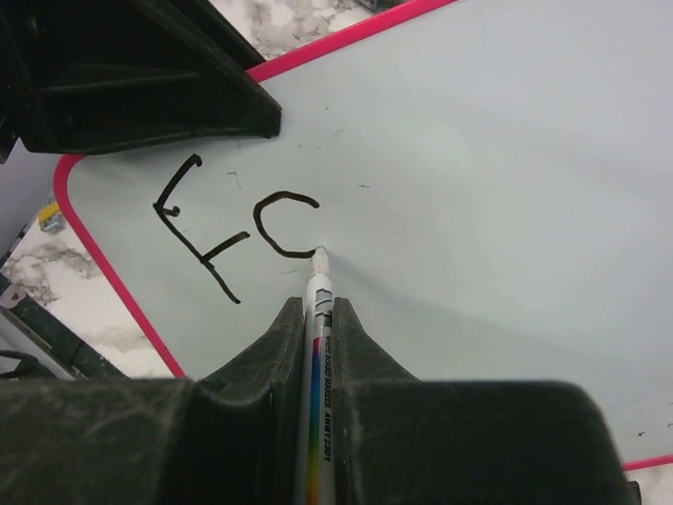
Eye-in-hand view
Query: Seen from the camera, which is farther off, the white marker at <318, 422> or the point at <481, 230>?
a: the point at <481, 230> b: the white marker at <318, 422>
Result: a
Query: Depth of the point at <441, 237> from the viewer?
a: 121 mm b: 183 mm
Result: b
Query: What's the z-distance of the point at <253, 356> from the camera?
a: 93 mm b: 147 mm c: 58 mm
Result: a
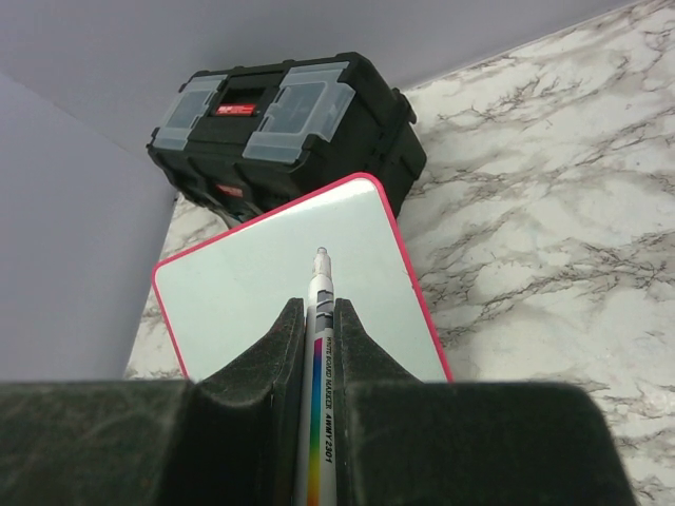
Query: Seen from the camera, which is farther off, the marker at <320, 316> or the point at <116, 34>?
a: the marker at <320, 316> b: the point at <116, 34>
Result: b
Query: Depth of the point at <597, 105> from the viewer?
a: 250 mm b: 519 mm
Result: b
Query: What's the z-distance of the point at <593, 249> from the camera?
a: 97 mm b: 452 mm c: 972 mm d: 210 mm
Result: b
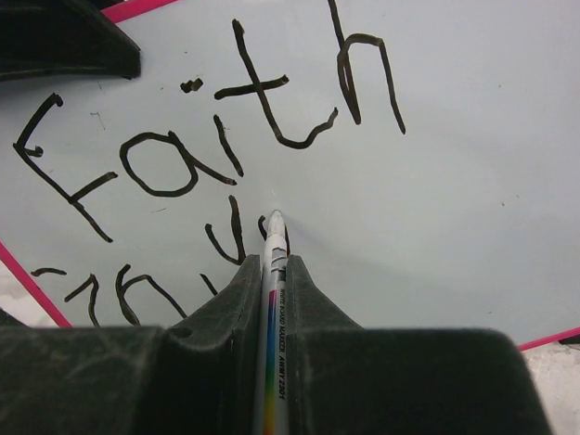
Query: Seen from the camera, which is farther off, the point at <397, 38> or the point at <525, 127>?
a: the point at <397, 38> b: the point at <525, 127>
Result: b
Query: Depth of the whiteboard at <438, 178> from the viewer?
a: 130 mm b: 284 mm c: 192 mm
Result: c
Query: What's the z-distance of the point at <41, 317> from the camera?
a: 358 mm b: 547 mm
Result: a
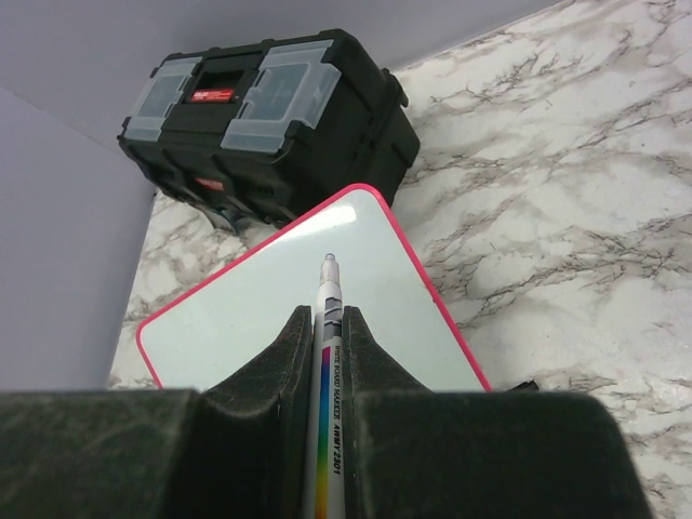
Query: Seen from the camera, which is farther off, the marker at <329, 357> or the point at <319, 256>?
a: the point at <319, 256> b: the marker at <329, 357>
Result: a
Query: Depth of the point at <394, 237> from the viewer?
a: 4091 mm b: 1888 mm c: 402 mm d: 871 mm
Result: c
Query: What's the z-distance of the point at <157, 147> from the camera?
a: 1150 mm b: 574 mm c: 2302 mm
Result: b
